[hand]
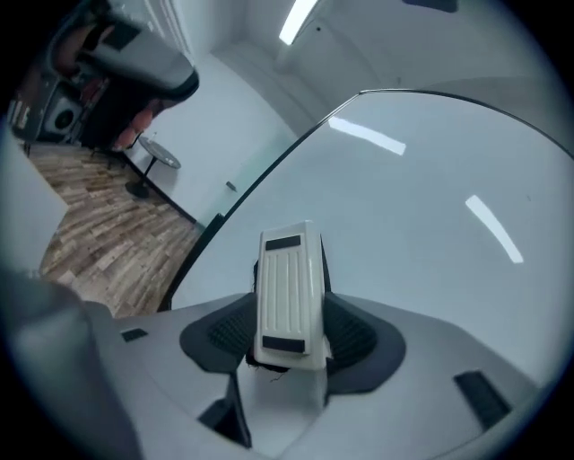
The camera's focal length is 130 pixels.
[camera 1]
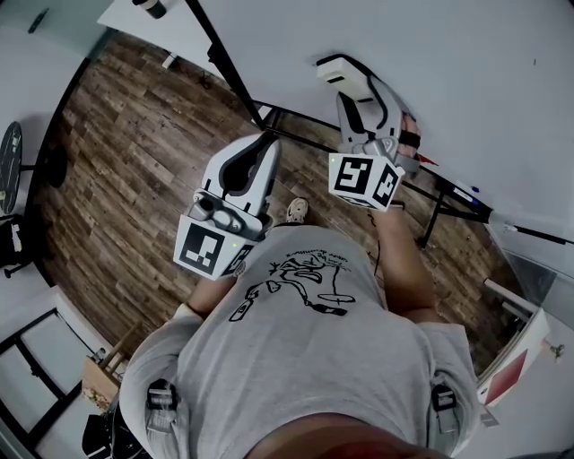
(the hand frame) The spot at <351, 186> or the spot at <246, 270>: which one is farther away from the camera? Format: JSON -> {"answer": "spot at <246, 270>"}
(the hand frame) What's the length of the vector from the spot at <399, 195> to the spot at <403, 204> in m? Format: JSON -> {"answer_m": 0.013}
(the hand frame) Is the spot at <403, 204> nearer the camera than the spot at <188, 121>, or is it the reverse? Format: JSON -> {"answer": "spot at <403, 204>"}
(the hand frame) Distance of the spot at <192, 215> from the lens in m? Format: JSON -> {"answer_m": 2.039}
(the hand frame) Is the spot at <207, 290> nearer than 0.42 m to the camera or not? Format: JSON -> {"answer": true}
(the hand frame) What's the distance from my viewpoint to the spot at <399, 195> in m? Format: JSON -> {"answer_m": 0.119}
